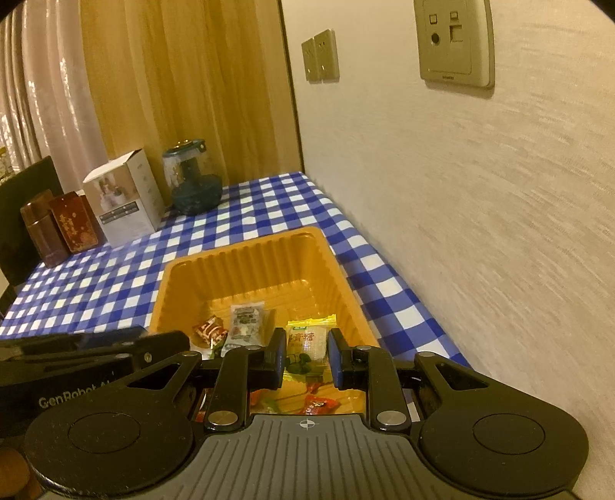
Depth to the orange plastic tray located at <246, 266>, please. [centimetres]
about 37.5 centimetres
Depth to the yellow snack packet located at <307, 342>, please. [centimetres]
about 13.6 centimetres
Depth to the white box located at <123, 199>, please. [centimetres]
about 52.7 centimetres
Depth to the grey-white packet located at <246, 320>, please. [centimetres]
about 31.5 centimetres
Depth to pixel <494, 89>, please. [centimetres]
about 13.8 centimetres
Depth to the wall located at <481, 192>, please. [centimetres]
about 19.0 centimetres
77 centimetres: is the red packet located at <209, 330> farther than that from the camera?
no
Could you check which is nearer to the camera, pixel <191, 392> or pixel <356, 39>?
pixel <191, 392>
